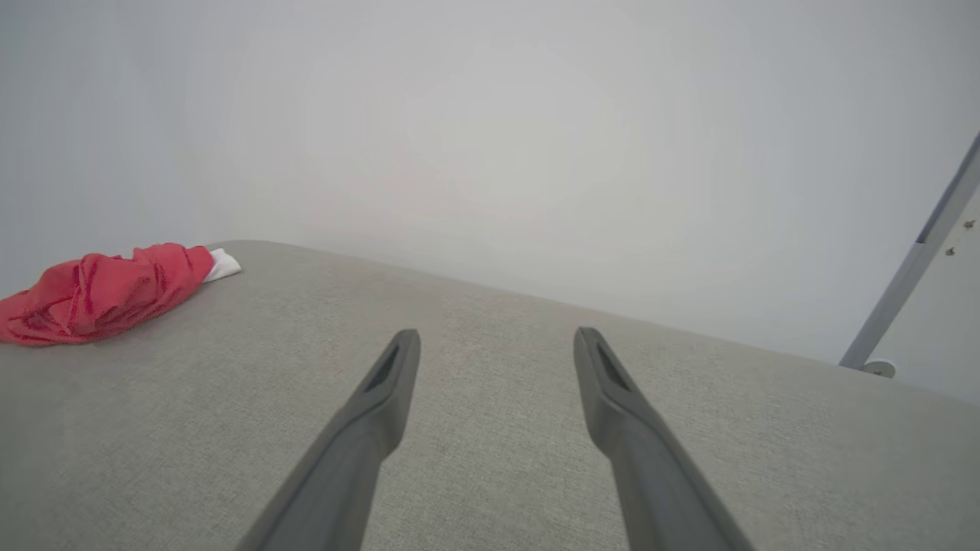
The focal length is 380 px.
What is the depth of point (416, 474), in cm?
25.9
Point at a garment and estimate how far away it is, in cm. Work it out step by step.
Pixel: (99, 295)
Edges: (104, 255), (128, 329)
Span in the image = sqrt((128 - 104)^2 + (329 - 255)^2) = 78 px
Actual span: about 7.9 cm
Distance from the camera = focal length * actual span / span in the image = 380 * 7.9 / 78 = 38.5 cm
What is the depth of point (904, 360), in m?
0.54
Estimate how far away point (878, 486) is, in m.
0.26
